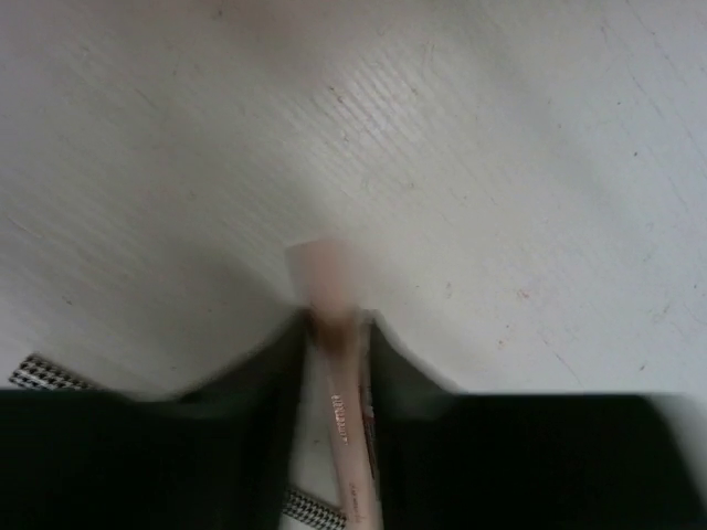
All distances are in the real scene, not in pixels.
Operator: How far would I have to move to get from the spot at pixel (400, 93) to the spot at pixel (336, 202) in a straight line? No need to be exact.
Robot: ~4cm.
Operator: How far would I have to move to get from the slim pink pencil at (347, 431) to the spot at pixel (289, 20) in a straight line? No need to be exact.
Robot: ~14cm.
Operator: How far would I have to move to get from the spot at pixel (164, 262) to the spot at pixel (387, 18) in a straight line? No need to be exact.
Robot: ~10cm.
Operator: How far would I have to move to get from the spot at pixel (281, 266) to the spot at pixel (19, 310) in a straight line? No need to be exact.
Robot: ~8cm.
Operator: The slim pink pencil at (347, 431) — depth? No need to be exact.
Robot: ~16cm.
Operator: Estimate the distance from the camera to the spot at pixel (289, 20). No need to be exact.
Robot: ~12cm.
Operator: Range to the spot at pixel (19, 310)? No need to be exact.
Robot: ~13cm.
